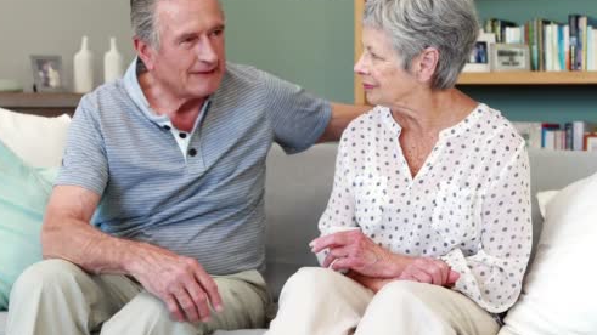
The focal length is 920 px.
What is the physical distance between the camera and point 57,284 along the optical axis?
1.57 metres

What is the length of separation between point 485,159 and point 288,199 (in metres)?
0.70

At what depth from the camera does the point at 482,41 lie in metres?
3.86

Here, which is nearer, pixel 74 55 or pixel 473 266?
pixel 473 266

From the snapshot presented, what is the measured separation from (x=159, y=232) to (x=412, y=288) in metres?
0.66

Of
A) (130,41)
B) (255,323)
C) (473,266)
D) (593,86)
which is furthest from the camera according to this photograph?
(130,41)

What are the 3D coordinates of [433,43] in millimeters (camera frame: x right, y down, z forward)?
(249, -230, 1696)

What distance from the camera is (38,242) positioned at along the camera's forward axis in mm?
1911

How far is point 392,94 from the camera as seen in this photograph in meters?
1.75

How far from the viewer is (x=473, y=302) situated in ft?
5.21

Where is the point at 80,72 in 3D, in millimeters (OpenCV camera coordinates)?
(-955, -419, 4061)

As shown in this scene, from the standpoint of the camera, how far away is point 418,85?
173cm

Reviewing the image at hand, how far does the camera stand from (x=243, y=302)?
6.04ft

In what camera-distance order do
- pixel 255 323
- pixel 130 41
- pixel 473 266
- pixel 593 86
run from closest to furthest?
pixel 473 266, pixel 255 323, pixel 593 86, pixel 130 41

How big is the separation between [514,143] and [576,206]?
0.18 m

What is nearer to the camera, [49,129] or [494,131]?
[494,131]

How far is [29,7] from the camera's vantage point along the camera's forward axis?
414 centimetres

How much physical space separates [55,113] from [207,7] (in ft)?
7.41

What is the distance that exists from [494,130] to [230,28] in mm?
3444

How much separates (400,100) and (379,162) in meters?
0.13

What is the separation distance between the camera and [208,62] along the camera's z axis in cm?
188

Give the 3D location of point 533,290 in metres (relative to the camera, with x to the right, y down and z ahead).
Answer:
(0.41, 0.22, 1.61)

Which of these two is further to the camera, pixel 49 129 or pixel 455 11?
pixel 49 129
